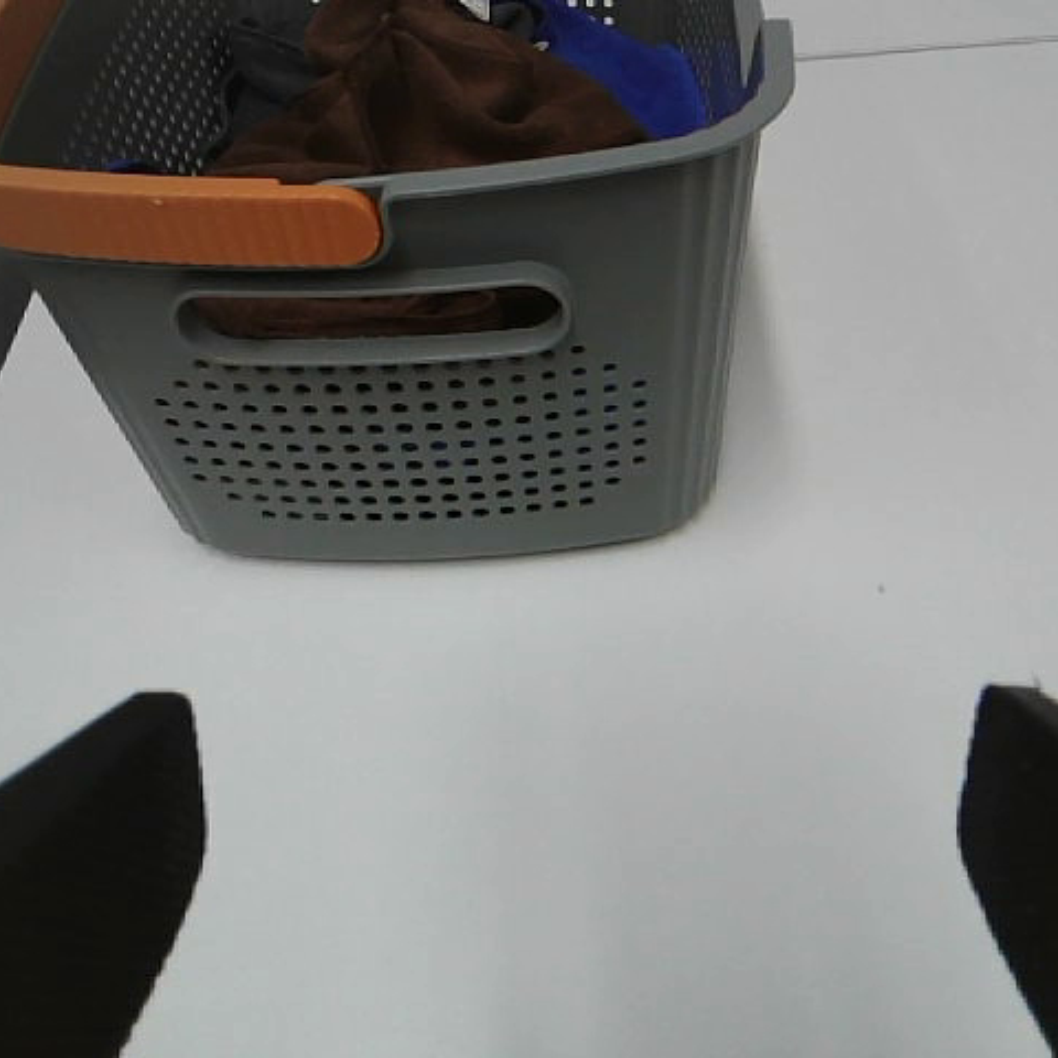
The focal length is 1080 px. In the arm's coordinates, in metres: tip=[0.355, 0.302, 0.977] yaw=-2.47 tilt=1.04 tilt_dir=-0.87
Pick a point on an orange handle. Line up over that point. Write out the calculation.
Orange handle: pixel (146, 219)
Going straight down, the gripper lands: below the picture
Offset right in the picture ≈ -0.120 m
Offset up in the picture ≈ 0.193 m
Picture right, in the arm's axes = (cos(yaw), sin(yaw)) = (cos(-2.47), sin(-2.47)) = (-0.783, -0.622)
Picture up, in the arm's axes = (-sin(yaw), cos(yaw)) = (0.622, -0.783)
Move = offset right × picture right + offset up × picture up = -0.120 × (-0.783, -0.622) + 0.193 × (0.622, -0.783) = (0.214, -0.076) m
Goal = tip + move = (0.355, 0.302) + (0.214, -0.076) = (0.569, 0.226) m
Distance to move = √(0.214² + (-0.076)²) = 0.227 m
Already lined up (within 0.02 m)? 0.227 ≥ 0.02, so no
